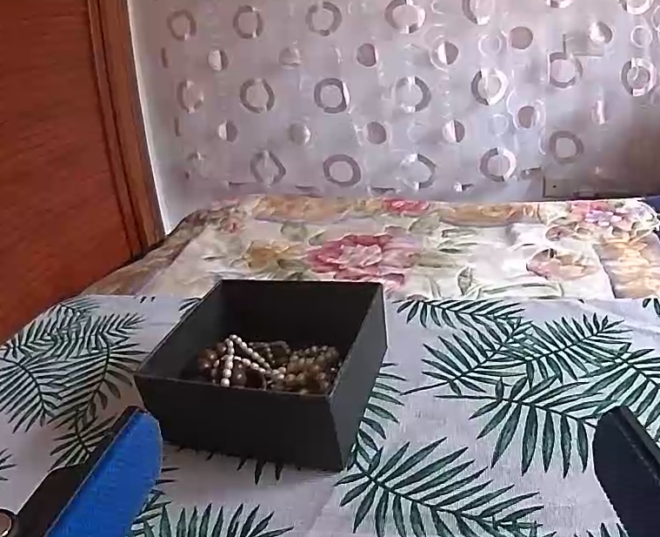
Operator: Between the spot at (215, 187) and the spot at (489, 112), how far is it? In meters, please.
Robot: 1.250
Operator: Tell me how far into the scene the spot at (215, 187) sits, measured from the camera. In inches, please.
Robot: 94.7
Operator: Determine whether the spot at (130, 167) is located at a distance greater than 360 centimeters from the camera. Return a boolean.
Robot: False
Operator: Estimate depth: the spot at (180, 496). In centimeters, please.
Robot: 28.2
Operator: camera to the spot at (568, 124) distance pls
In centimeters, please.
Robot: 192.1
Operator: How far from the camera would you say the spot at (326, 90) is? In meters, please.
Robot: 2.111
